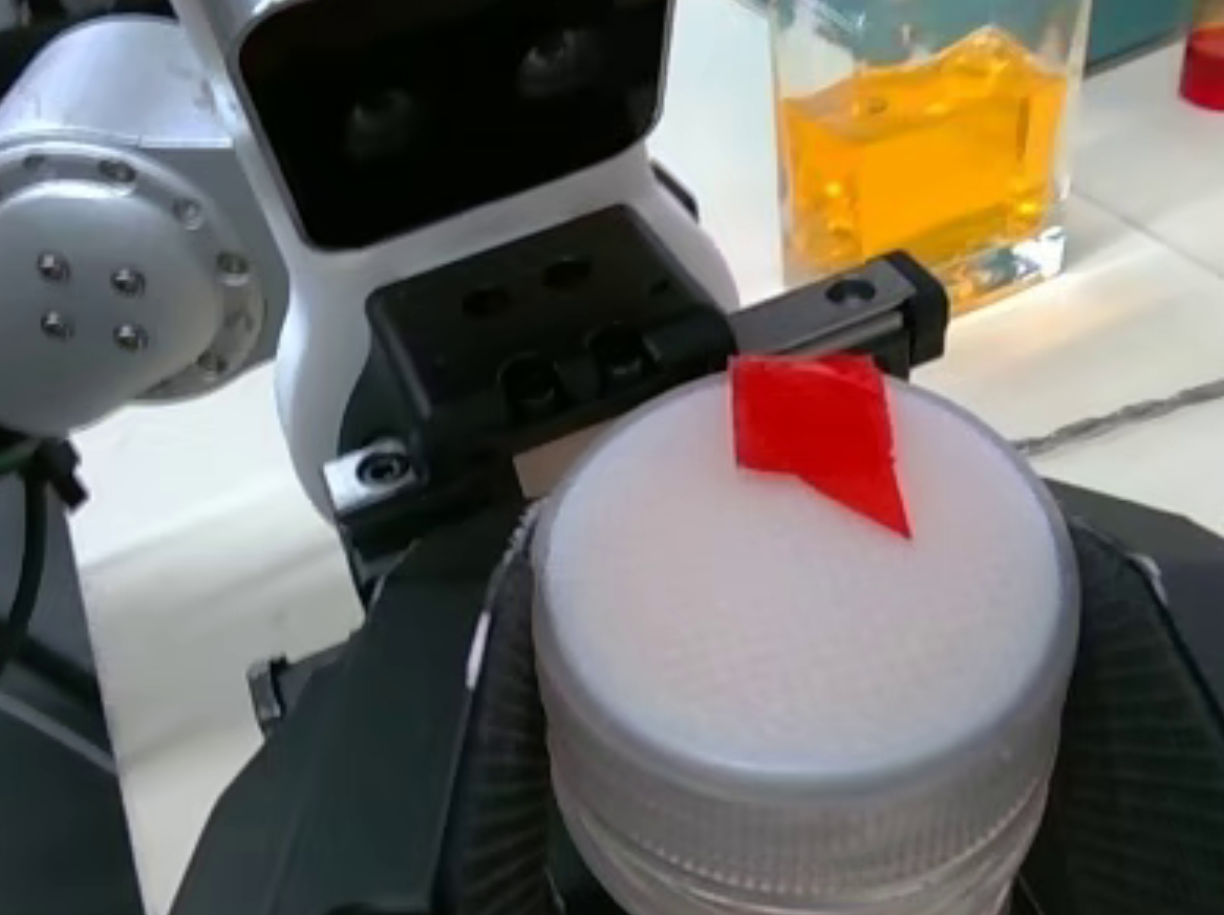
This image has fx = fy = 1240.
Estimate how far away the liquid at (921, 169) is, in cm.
43.2
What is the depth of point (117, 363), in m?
0.224
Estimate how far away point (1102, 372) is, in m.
0.411
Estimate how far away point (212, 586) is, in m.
0.366
